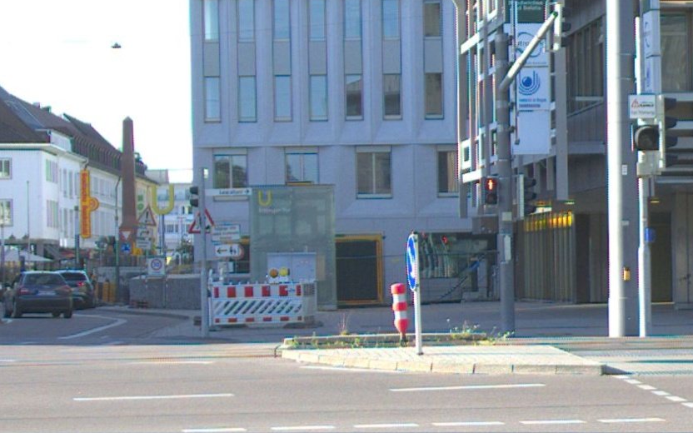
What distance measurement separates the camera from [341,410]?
24592 mm

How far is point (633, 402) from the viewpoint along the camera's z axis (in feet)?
82.2

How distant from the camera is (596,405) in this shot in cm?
2472

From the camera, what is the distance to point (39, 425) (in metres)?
23.2

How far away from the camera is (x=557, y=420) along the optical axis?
919 inches

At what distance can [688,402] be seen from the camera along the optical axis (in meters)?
25.0

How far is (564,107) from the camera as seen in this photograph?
66792 mm

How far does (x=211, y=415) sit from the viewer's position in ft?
78.9
